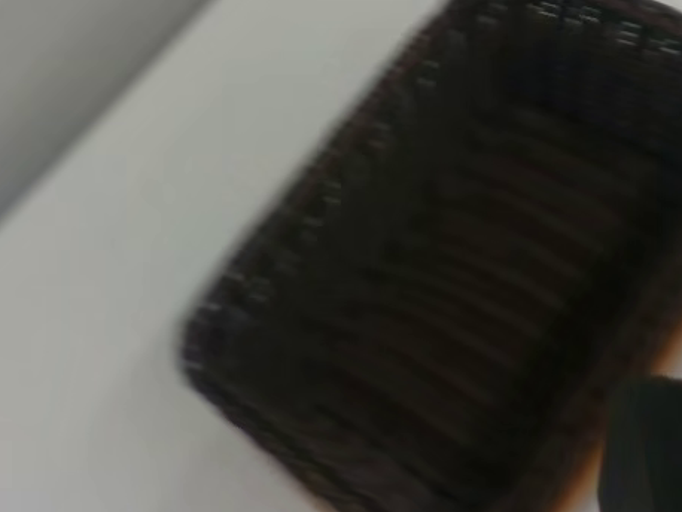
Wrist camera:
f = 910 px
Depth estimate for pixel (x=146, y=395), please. 59.7 cm
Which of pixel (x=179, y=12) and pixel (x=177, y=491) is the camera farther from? pixel (x=179, y=12)
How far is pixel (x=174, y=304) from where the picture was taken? 62.0 cm
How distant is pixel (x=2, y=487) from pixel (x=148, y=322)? 13.9 cm
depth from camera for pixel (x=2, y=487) 59.5 cm
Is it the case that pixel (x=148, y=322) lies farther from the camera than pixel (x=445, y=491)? yes
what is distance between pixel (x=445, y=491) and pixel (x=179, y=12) 53.0 cm
